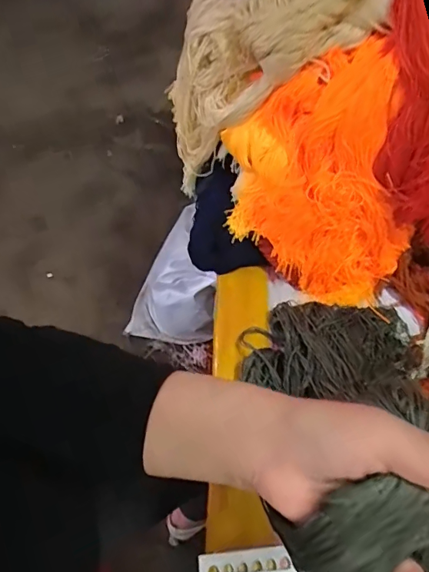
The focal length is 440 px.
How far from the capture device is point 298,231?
53.2 centimetres

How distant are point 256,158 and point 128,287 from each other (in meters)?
0.855

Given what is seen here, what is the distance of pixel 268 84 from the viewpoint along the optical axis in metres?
0.502

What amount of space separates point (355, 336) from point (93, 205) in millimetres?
1041

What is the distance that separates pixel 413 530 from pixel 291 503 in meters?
0.059

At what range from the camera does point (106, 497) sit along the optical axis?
42.2cm

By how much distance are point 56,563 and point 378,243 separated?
1.577 ft

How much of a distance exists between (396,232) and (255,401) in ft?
1.193

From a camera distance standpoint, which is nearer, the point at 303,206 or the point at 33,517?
the point at 33,517

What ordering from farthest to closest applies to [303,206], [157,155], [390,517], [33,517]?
1. [157,155]
2. [303,206]
3. [33,517]
4. [390,517]

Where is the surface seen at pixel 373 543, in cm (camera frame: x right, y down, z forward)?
(7.6, 12.3, 21.0)

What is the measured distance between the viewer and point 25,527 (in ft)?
1.280

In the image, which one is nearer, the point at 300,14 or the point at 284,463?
the point at 284,463

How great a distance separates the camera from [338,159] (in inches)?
19.05

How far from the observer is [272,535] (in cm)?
41.8

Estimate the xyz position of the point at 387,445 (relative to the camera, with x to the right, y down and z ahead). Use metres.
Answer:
(0.081, 0.075, 0.206)

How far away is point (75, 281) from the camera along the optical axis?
4.265 ft

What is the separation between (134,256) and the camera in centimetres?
132.3

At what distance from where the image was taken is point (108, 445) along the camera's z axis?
40.9 cm

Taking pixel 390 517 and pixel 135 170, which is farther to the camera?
pixel 135 170

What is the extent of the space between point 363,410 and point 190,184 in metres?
0.518

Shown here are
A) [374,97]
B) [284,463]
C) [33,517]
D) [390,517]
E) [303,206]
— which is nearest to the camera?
[390,517]

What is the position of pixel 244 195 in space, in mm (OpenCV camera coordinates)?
(39, -115, 562)
